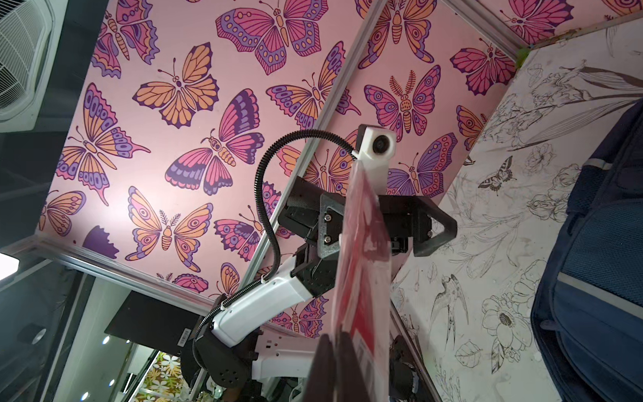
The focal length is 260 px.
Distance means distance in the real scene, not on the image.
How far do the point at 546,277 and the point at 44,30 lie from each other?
9.037ft

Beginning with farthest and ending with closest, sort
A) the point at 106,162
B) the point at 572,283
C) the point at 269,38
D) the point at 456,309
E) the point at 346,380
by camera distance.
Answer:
the point at 106,162 → the point at 269,38 → the point at 456,309 → the point at 572,283 → the point at 346,380

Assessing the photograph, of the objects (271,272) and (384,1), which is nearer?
(271,272)

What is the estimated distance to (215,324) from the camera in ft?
1.42

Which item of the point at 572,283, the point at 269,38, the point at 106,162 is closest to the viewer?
the point at 572,283

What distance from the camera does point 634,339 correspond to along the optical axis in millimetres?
216

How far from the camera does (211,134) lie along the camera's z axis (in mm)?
698

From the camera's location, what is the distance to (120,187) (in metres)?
0.72

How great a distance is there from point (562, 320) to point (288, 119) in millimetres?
639

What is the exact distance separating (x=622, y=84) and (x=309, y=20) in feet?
2.03

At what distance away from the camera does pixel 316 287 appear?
1.291 feet

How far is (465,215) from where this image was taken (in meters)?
0.60

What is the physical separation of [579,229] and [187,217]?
81.9cm

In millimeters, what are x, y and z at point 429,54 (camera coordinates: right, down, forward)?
(289, -364, 674)

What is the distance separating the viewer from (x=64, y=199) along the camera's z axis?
71.7 centimetres

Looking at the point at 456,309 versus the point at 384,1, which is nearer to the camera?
the point at 456,309

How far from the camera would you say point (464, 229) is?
58.4 centimetres

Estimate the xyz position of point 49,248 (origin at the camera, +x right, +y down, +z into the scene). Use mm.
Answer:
(-729, 120, 729)

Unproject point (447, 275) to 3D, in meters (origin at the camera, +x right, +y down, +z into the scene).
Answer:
(0.287, 0.159, 0.574)

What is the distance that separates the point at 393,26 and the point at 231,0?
399mm

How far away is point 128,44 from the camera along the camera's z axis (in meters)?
0.64

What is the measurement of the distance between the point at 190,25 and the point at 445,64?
2.135ft
